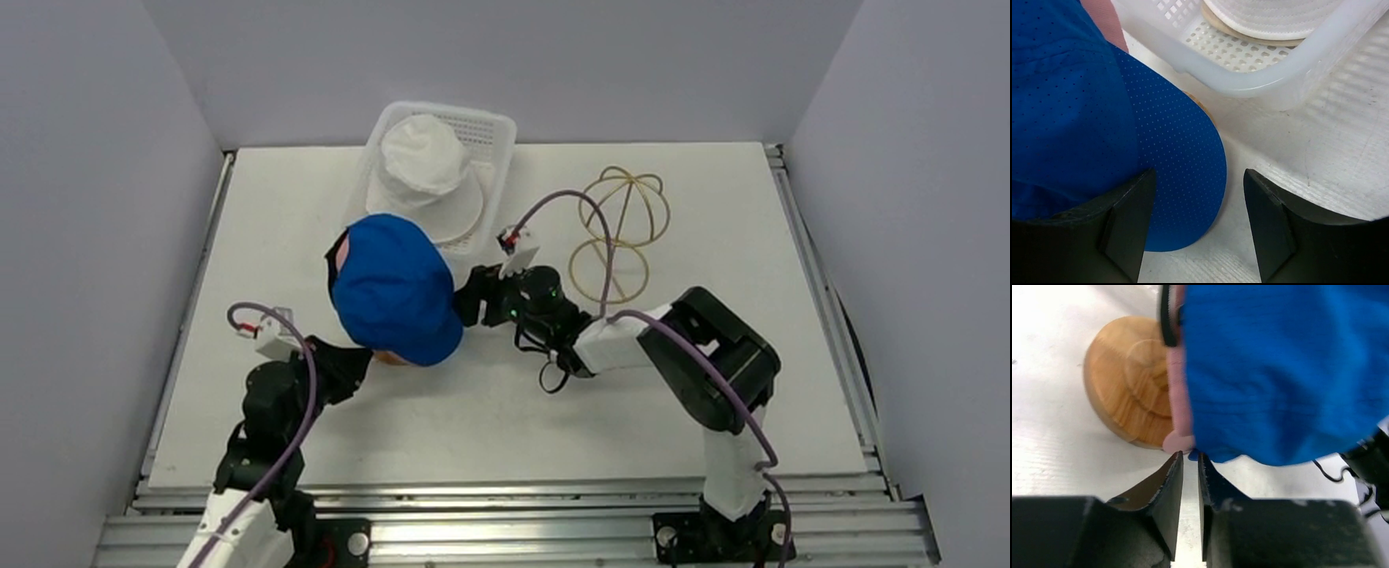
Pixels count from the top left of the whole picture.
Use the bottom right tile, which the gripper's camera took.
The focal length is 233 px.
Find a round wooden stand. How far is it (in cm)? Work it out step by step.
Pixel: (1127, 388)
Opposite edges: (1121, 317), (1131, 442)
Size in the image = sqrt((1131 - 1121)^2 + (442 - 317)^2) = 125 px
Physical size: about 12.4 cm
Depth = focal length * physical size / size in the image = 233 * 12.4 / 125 = 23.1 cm
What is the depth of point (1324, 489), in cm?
52.4
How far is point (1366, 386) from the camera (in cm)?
11.5
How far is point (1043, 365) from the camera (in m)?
0.195
